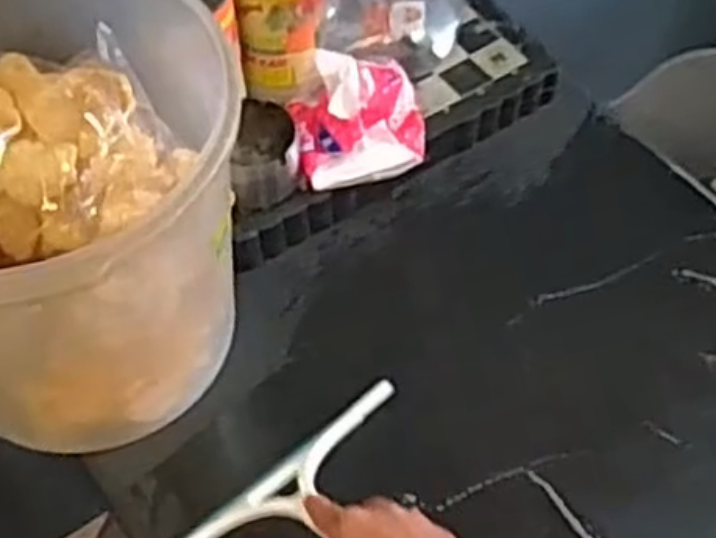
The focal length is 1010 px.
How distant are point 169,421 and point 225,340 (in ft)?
0.285

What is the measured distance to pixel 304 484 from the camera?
0.717 metres

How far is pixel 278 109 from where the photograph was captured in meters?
0.886

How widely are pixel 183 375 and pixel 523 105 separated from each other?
17.18 inches

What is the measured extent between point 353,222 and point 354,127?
8.7 cm

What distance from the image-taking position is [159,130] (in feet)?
2.433

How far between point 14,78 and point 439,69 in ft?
1.373

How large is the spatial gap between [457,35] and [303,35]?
168mm

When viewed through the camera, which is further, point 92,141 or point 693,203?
point 693,203

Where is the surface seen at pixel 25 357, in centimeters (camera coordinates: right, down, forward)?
(-23.3, 6.2, 69.8)

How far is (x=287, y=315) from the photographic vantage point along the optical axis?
854mm

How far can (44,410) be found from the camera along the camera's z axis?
750 millimetres

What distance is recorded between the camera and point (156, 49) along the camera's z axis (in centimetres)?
77.0

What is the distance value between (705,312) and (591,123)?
0.228m

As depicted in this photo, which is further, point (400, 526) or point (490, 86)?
point (490, 86)

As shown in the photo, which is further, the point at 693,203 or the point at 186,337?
the point at 693,203

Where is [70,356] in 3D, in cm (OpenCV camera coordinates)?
(-20.0, 6.1, 69.4)

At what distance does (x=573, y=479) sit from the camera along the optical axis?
77.0cm

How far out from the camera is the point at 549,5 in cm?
142.7

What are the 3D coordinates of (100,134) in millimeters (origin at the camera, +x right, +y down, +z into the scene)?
(-175, -90, 693)

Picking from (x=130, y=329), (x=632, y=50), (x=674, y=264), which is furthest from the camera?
(x=632, y=50)

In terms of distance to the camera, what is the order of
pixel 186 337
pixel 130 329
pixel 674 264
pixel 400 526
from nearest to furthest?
pixel 400 526 < pixel 130 329 < pixel 186 337 < pixel 674 264

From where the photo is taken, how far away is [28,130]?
686 millimetres
